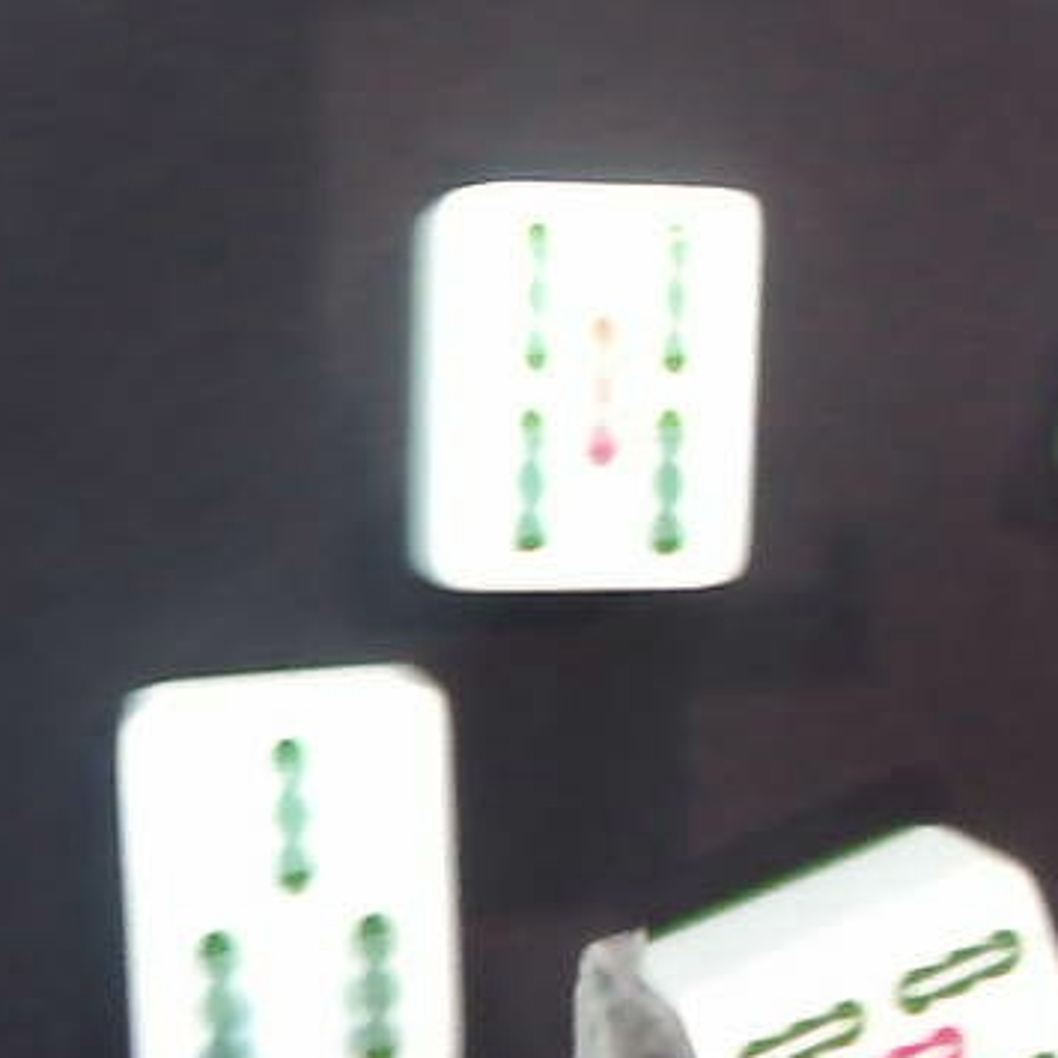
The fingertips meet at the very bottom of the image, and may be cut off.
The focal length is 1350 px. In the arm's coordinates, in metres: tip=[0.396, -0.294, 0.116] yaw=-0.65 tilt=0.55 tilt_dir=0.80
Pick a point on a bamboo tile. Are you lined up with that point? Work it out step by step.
Bamboo tile: pixel (293, 889)
Where the gripper would land: (222, 853)
Offset right in the picture ≈ 0.007 m
Offset up in the picture ≈ -0.003 m
Picture right, in the arm's axes = (cos(yaw), sin(yaw)) = (cos(-0.65), sin(-0.65)) = (0.796, -0.605)
Picture up, in the arm's axes = (-sin(yaw), cos(yaw)) = (0.605, 0.796)
Move = offset right · picture right + offset up · picture up = 0.007 · (0.796, -0.605) + (-0.003) · (0.605, 0.796) = (0.004, -0.007) m
New position = tip + move = (0.396, -0.294) + (0.004, -0.007) = (0.400, -0.301) m
Distance to move = √(0.004² + (-0.007)²) = 0.008 m
Lined up (within 0.02 m)? 0.008 < 0.02, so yes
